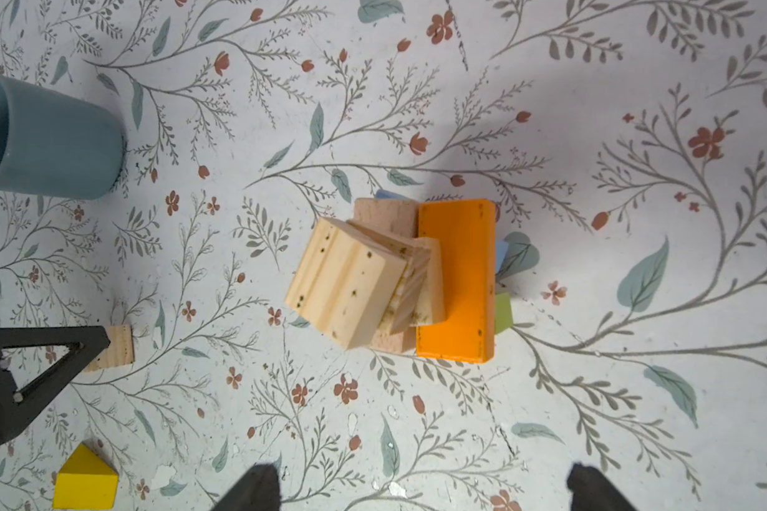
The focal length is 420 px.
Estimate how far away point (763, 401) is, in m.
0.17
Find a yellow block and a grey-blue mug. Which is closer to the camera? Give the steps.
Yellow block: at (86, 482), depth ≈ 33.0 cm
Grey-blue mug: at (44, 144), depth ≈ 29.4 cm
Depths: 29.4 < 33.0
Closer to the camera: grey-blue mug
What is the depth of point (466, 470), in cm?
21.8
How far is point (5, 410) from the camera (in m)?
0.25
